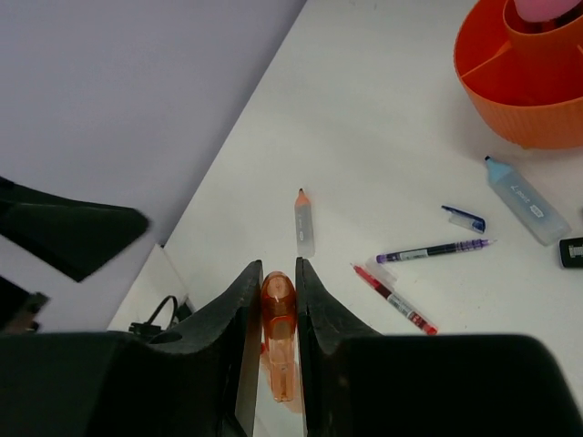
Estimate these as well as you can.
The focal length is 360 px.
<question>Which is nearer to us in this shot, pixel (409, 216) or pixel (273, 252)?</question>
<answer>Pixel (409, 216).</answer>
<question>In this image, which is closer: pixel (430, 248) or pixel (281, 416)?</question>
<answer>Pixel (430, 248).</answer>
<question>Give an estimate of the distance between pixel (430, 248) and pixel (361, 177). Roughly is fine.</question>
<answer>0.14 m.</answer>
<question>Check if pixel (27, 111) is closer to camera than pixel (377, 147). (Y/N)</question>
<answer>N.</answer>
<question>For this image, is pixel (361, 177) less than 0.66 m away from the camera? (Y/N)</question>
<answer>Y.</answer>
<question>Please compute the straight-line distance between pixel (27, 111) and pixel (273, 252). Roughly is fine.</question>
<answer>0.42 m.</answer>
